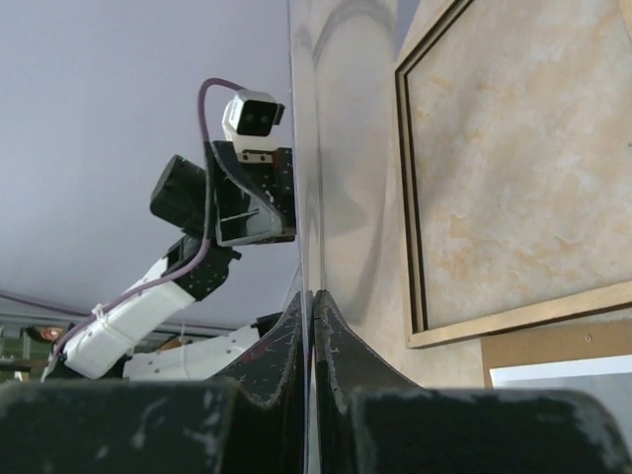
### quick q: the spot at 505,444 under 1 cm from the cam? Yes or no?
no

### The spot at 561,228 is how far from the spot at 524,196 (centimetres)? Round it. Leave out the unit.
6

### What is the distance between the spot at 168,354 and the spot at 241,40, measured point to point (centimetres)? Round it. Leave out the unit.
50

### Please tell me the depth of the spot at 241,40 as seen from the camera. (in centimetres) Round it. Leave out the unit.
70

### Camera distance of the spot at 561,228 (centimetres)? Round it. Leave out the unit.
37

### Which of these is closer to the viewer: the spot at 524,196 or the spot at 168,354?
spot at 524,196

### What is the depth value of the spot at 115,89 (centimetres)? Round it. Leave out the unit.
69

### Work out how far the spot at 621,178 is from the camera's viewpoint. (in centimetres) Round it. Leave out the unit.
33

